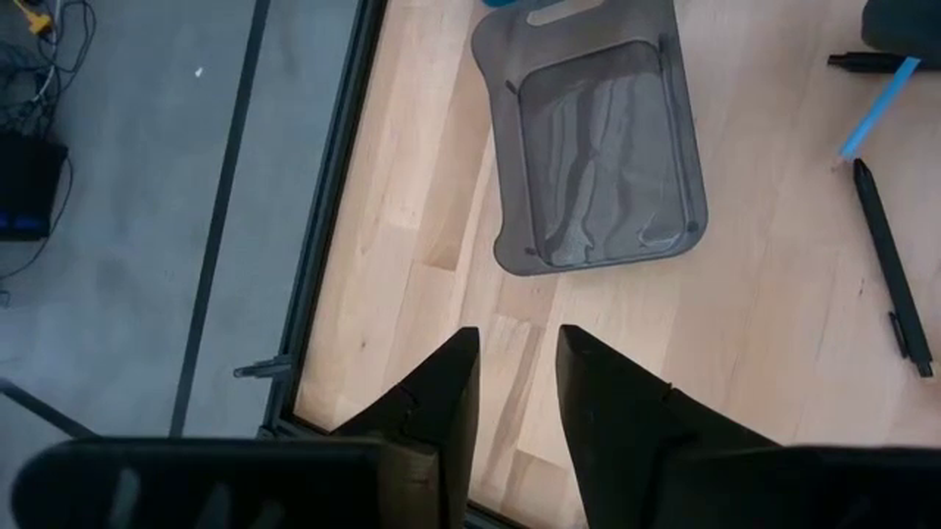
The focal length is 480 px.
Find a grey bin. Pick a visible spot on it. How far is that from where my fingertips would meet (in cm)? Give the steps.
Where the fingertips would meet: pixel (519, 352), depth ≈ 11.0 cm
Grey bin: pixel (602, 147), depth ≈ 39.1 cm
Ahead = object depth - fingertip depth = 39.1 - 11.0 = 28.1 cm
Right of the fingertips ≈ 9.4 cm
Down from the fingertips ≈ -11.9 cm
Distance = √(ahead² + right² + down²) = √(28.1² + 9.4² + (-11.9)²) = 31.9 cm
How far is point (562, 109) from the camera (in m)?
0.406
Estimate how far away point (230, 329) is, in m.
1.797
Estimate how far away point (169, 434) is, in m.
1.905
